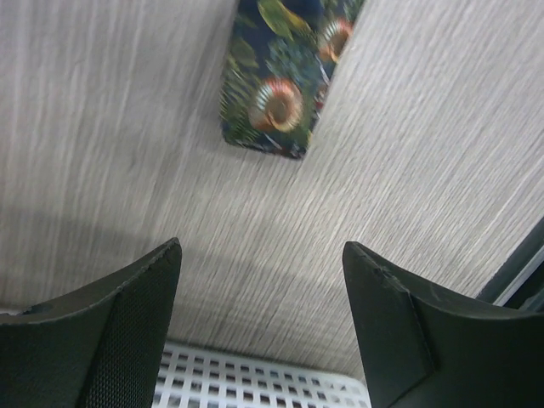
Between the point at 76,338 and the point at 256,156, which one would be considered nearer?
the point at 76,338

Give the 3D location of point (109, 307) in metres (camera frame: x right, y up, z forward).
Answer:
(-0.040, -0.025, 0.080)

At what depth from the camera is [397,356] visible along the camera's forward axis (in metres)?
0.091

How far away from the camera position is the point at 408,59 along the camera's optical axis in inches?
6.69

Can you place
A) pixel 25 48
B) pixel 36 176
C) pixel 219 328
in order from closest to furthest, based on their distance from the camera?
pixel 25 48 < pixel 36 176 < pixel 219 328

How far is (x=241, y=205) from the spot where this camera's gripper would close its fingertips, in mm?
54

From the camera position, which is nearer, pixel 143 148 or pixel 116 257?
pixel 143 148

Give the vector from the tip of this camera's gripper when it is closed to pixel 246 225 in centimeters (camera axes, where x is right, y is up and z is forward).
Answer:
(-1.2, 0.6, 5.4)

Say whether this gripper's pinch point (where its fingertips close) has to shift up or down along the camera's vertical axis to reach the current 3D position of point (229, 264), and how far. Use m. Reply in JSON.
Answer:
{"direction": "down", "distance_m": 0.019}

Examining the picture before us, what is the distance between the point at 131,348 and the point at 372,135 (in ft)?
0.506

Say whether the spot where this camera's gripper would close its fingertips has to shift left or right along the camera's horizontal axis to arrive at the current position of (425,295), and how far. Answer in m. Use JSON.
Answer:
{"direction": "right", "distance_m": 0.042}

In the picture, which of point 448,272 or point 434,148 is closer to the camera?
point 434,148

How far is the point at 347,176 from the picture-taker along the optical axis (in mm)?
194

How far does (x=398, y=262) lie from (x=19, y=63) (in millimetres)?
240

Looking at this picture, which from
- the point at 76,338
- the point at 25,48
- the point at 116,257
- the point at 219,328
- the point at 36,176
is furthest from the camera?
the point at 219,328

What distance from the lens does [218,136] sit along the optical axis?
7.12 inches

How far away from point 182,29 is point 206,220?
10.3 centimetres

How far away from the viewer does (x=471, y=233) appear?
214mm

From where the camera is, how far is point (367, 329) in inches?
4.58

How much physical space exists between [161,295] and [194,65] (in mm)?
113

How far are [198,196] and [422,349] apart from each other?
0.146 metres

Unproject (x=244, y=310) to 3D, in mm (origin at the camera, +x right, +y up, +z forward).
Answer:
(-20, -72, 229)

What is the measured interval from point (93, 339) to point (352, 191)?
15.7 centimetres

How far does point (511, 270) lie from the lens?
0.228 meters

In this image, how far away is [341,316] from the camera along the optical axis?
0.774 feet

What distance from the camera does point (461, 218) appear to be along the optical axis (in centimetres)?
20.9

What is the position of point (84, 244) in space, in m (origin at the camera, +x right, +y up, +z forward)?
(-0.115, -0.024, 0.203)
